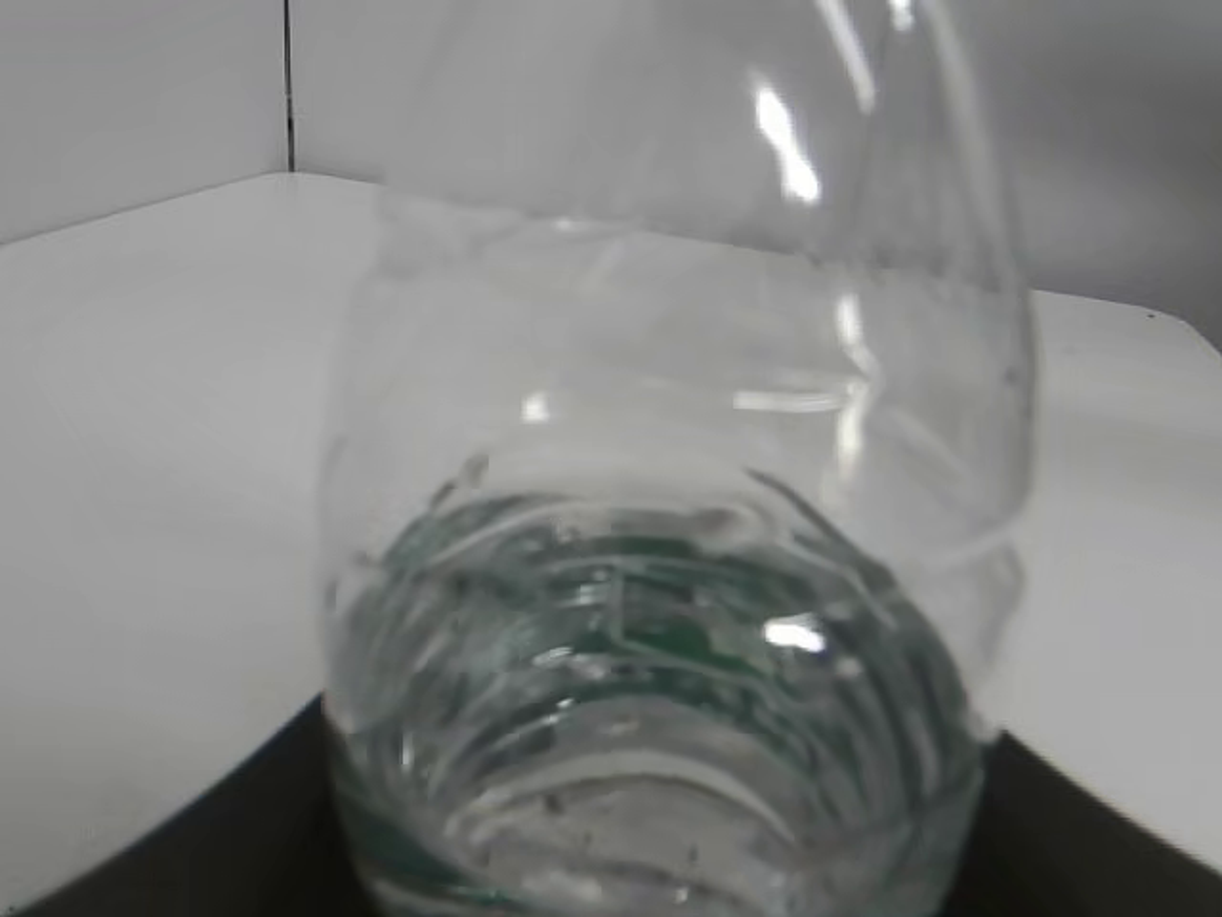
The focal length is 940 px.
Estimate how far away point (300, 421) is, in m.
0.312
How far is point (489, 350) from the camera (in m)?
0.377
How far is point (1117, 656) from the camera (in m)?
0.241
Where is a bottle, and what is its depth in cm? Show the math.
Position in the image: (676, 472)
Edges: (325, 458), (1030, 458)
Span in the image = 1030 - 325 = 705 px
Actual span: about 24.3 cm
Depth = focal length * actual span / span in the image = 940 * 24.3 / 705 = 32.4 cm
